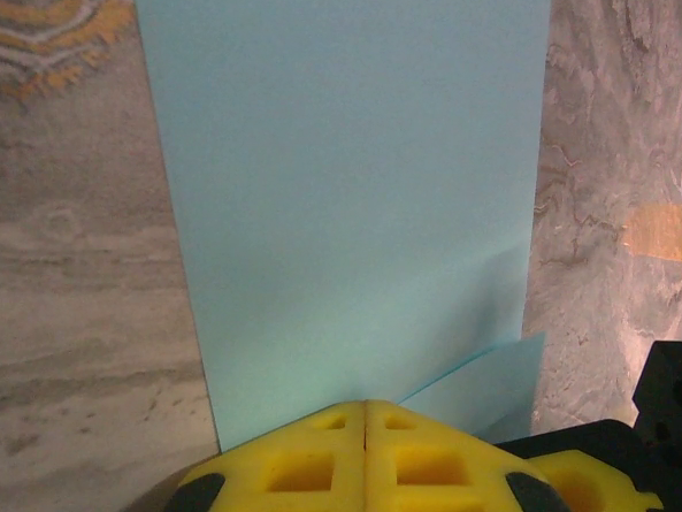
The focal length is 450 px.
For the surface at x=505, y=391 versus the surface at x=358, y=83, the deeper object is the surface at x=505, y=391.
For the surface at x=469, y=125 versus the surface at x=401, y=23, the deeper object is the surface at x=469, y=125.
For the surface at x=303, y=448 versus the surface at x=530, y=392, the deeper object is the surface at x=530, y=392.
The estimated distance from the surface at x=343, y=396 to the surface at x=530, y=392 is 10.2 centimeters.
